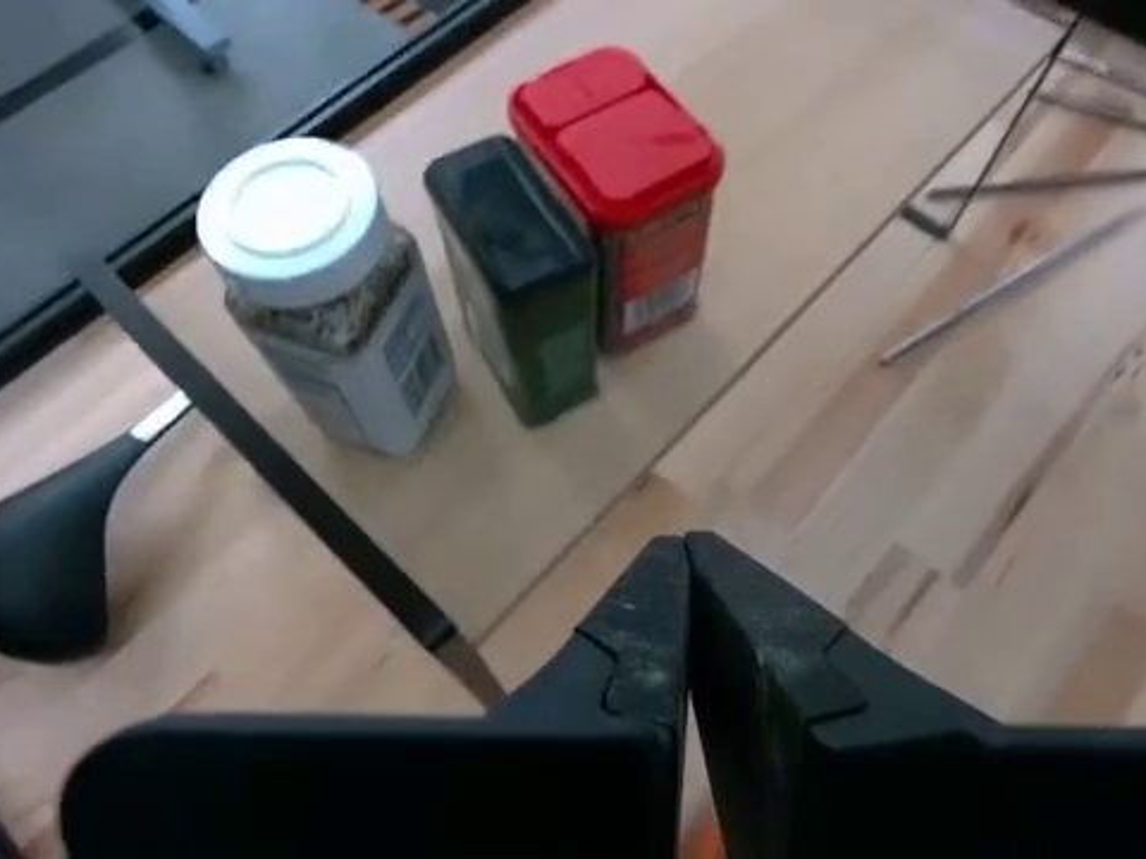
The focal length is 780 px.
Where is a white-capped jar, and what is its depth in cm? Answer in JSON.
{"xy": [311, 285], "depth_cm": 19.0}
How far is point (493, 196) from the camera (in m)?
0.228
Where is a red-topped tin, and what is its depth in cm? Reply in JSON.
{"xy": [617, 180], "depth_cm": 22.5}
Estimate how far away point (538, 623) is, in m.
0.397
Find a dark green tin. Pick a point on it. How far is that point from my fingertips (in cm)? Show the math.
Where the fingertips would meet: pixel (674, 571), depth ≈ 11.0 cm
Dark green tin: pixel (514, 275), depth ≈ 21.7 cm
Ahead = object depth - fingertip depth = 21.7 - 11.0 = 10.7 cm
Right of the fingertips ≈ -3.5 cm
Down from the fingertips ≈ -6.4 cm
Total distance = √(ahead² + right² + down²) = √(10.7² + (-3.5)² + (-6.4)²) = 12.9 cm
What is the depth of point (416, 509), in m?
0.267
